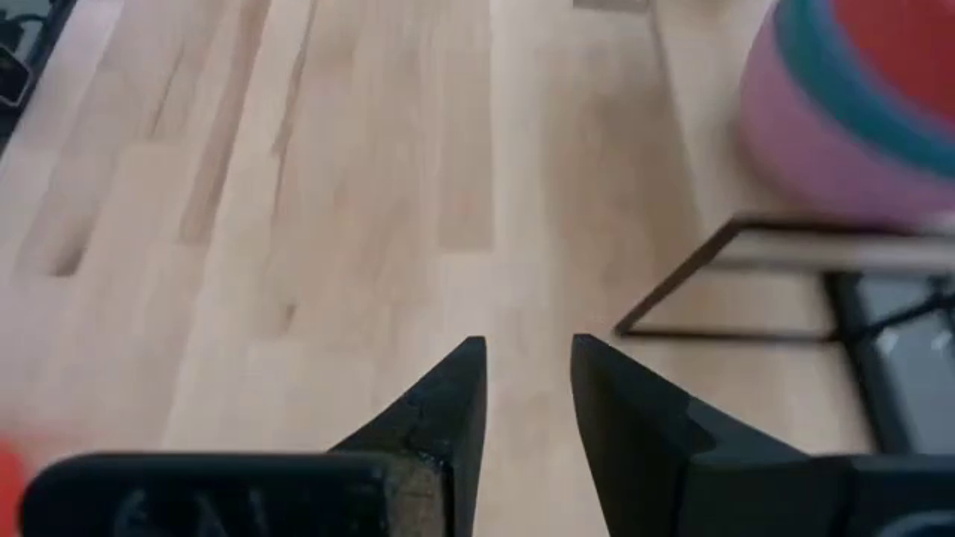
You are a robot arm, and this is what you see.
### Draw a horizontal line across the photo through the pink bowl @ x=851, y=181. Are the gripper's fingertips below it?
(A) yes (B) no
A

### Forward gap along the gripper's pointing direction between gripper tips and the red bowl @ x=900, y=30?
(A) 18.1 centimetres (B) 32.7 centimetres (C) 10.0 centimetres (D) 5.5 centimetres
C

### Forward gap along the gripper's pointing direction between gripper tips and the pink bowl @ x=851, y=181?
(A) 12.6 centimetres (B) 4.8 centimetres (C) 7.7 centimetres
A

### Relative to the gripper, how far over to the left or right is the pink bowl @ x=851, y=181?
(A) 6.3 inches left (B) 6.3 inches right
B

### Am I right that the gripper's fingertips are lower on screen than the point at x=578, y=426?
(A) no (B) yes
A

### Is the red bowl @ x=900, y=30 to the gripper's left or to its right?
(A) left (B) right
B

